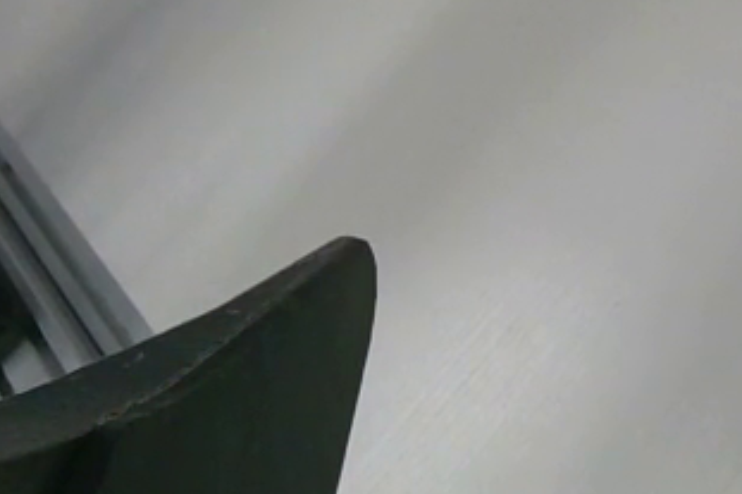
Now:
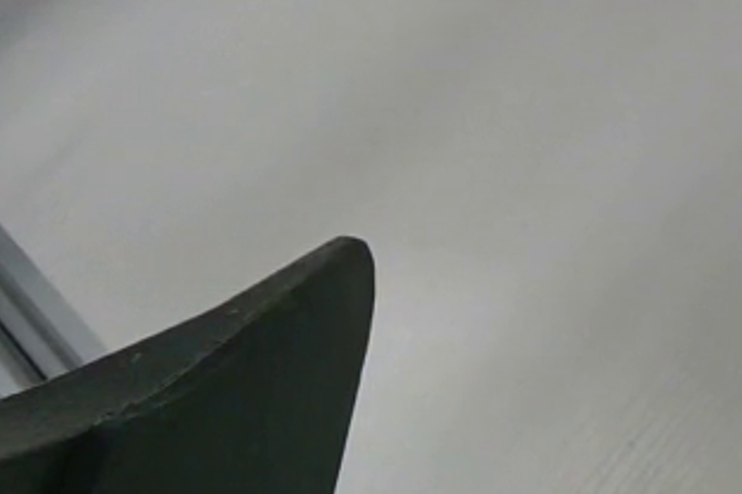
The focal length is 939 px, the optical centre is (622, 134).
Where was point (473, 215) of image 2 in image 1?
[568, 296]
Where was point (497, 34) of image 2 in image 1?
[593, 109]
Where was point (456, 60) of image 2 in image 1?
[553, 137]
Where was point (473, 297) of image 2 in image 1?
[567, 380]
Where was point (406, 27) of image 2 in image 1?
[505, 103]
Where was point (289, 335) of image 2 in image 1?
on the gripper
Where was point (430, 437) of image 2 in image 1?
out of view
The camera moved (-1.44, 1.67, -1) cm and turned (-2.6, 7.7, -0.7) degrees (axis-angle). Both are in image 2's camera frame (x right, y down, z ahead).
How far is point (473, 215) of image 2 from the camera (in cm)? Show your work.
Same point in image 1: (568, 296)
Lens distortion: small
Without the rotation = (568, 296) rotated by (2.6, -7.7, 0.7) degrees = (439, 253)
Disparity in y = 253 - 215 = 38 px
Pixels from centre = 253 - 134 = 119 px
Depth = (focal length · move down - pixels from centre · move ahead) / disparity = (939 · 1.67 - 119 · (-1)) / 38 = (1568.13 - (-119)) / 38 = 1687.13 / 38 = 44.4 cm
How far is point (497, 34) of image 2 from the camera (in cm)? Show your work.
Same point in image 1: (593, 109)
Lens distortion: small
Without the rotation = (593, 109) rotated by (2.6, -7.7, 0.7) degrees = (466, 64)
Disparity in x = 466 - 497 = -31 px
Pixels from centre = 466 - 622 = -156 px
Depth = (focal length · move right - pixels from centre · move ahead) / disparity = (939 · (-1.44) - (-156) · (-1)) / (-31) = (-1352.16 - 156) / (-31) = -1508.16 / (-31) = 48.7 cm
